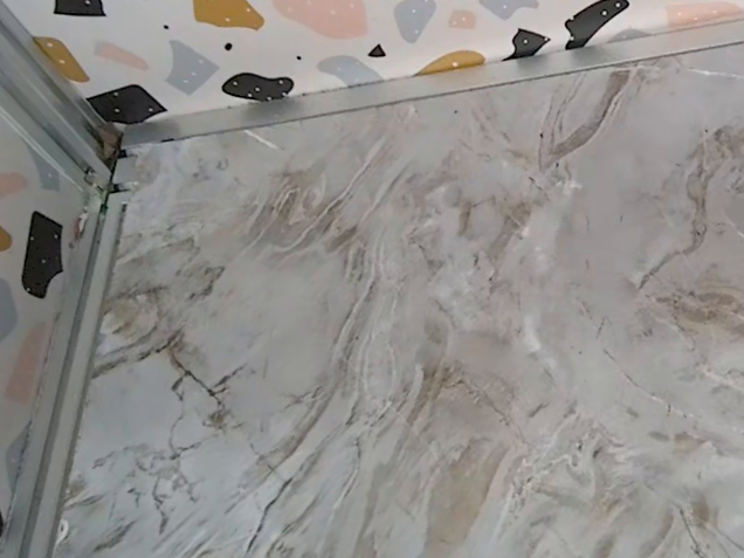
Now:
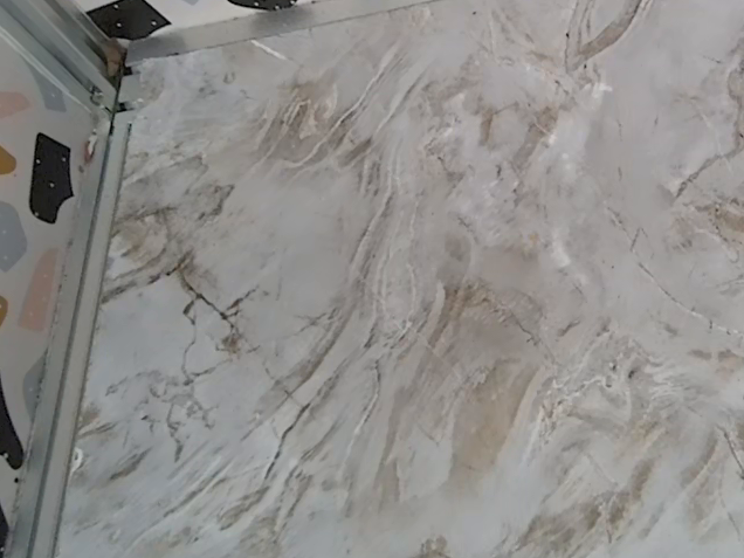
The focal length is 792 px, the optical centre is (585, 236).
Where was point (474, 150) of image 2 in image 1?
[453, 240]
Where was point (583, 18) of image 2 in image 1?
[556, 120]
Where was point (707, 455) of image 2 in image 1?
[664, 531]
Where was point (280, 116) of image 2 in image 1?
[270, 203]
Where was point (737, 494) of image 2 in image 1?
out of view
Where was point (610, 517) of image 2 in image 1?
out of view
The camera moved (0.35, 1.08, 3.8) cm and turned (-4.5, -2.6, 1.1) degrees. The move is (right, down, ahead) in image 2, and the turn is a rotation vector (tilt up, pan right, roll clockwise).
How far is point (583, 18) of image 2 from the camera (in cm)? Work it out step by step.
Match in image 1: (556, 120)
Lens distortion: small, but non-square pixels can throw off triangulation
Estimated depth ≈ 48.2 cm
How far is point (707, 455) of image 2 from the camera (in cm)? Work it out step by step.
Match in image 1: (664, 531)
Lens distortion: small, but non-square pixels can throw off triangulation
Estimated depth ≈ 35.6 cm
